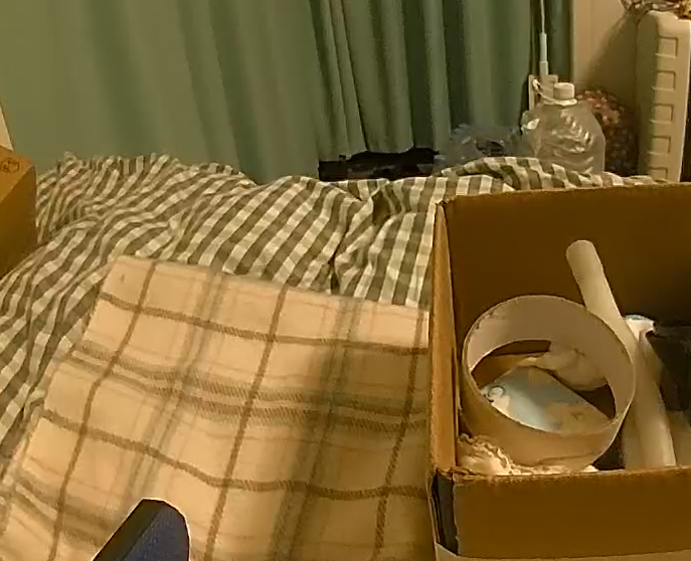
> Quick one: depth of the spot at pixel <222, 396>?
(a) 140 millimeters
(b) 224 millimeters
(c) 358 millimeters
c
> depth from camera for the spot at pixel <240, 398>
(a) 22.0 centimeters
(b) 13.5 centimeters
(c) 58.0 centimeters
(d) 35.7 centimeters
d
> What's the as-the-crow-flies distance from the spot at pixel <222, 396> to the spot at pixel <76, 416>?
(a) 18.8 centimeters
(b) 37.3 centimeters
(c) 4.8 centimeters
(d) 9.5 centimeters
d
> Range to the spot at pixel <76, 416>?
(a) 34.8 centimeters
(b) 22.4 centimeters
a
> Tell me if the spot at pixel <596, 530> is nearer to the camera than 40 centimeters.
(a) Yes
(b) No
a
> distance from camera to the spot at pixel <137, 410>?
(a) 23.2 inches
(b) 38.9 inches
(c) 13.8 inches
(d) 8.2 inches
c
